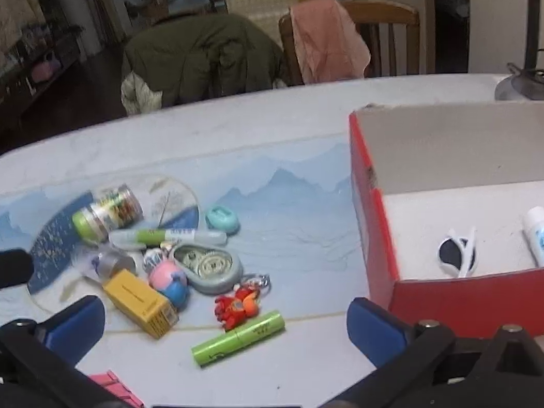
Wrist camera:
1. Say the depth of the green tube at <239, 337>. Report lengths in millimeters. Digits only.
305
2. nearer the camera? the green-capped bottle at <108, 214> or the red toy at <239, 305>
red toy
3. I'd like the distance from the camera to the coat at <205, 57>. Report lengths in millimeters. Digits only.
1257
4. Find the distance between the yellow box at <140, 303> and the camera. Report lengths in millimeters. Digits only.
334
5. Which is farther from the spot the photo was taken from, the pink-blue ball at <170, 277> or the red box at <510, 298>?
pink-blue ball
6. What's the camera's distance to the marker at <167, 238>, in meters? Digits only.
0.415
